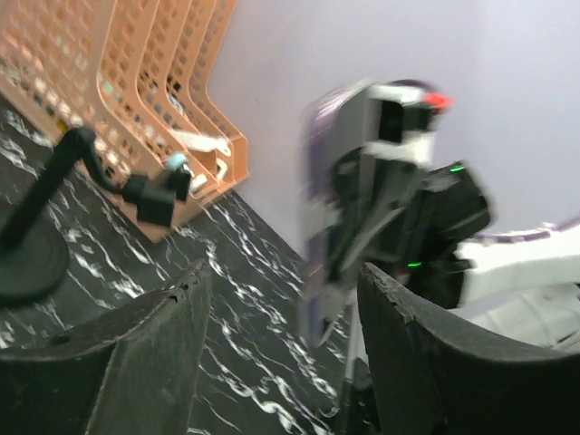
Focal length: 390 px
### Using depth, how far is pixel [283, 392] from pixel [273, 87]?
542 mm.

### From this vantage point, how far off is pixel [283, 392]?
488 mm.

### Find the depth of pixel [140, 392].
78 mm.

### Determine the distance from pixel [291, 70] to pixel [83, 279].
532 mm.

